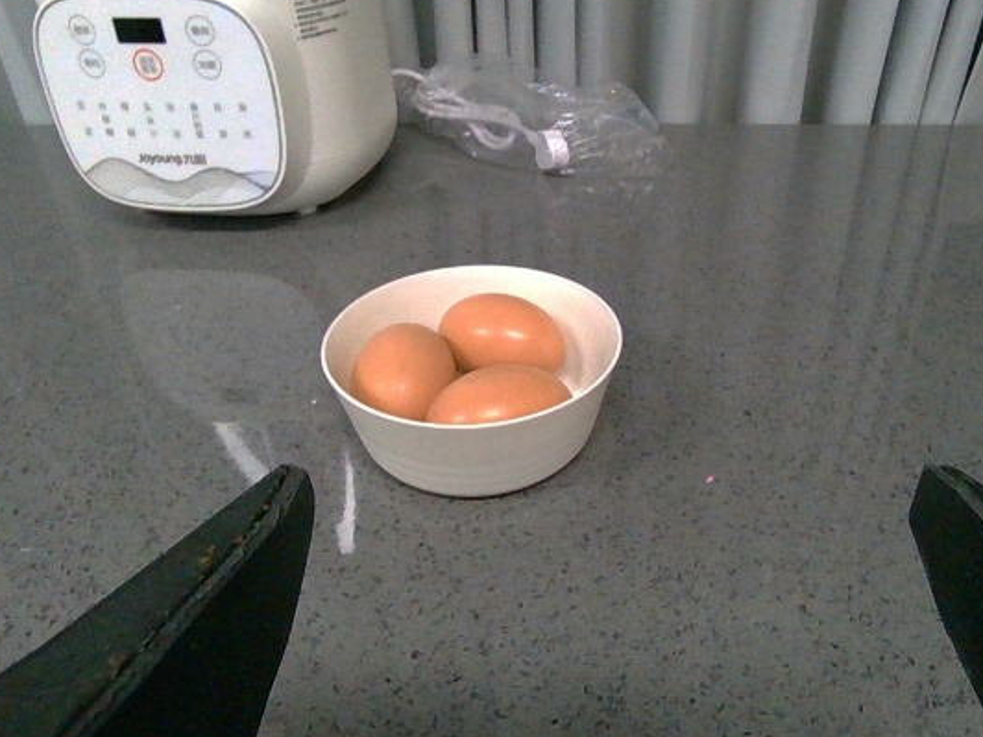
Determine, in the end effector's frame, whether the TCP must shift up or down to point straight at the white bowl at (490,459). down
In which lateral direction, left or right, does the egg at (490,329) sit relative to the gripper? left
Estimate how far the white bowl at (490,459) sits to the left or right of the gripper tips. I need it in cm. left by 2.5 centimetres
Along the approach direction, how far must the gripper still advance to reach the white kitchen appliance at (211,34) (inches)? 14.5 inches
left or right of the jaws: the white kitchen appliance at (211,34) left
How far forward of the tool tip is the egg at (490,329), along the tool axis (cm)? 19.3 centimetres
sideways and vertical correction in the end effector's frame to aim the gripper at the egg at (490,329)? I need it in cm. left by 2.9 centimetres, then down by 8.9 centimetres
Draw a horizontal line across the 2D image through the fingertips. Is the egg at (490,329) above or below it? above
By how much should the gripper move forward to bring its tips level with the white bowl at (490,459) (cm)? 12.3 centimetres
